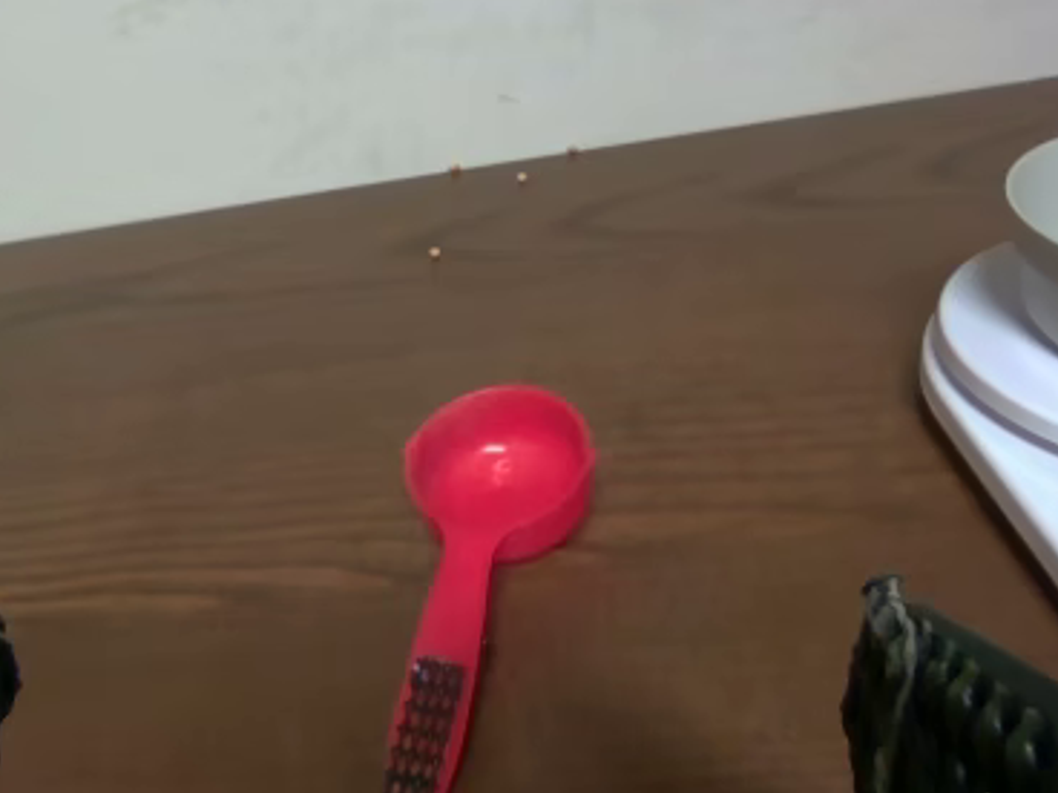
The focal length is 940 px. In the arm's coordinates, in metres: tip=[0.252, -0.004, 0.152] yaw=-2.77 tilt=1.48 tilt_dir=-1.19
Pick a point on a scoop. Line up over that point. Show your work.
Scoop: at (501, 452)
Where the gripper would land: below the image
Offset right in the image ≈ 0.001 m
Offset up in the image ≈ 0.208 m
Image right, in the arm's axes = (cos(yaw), sin(yaw)) = (cos(-2.77), sin(-2.77)) = (-0.932, -0.363)
Image up, in the arm's axes = (-sin(yaw), cos(yaw)) = (0.363, -0.932)
Move = offset right · image right + offset up · image up = 0.001 · (-0.932, -0.363) + 0.208 · (0.363, -0.932) = (0.075, -0.194) m
New position = tip + move = (0.252, -0.004) + (0.075, -0.194) = (0.327, -0.198) m
Distance to move = √(0.075² + (-0.194)²) = 0.208 m
Lined up already (within 0.02 m)? 0.208 ≥ 0.02, so no
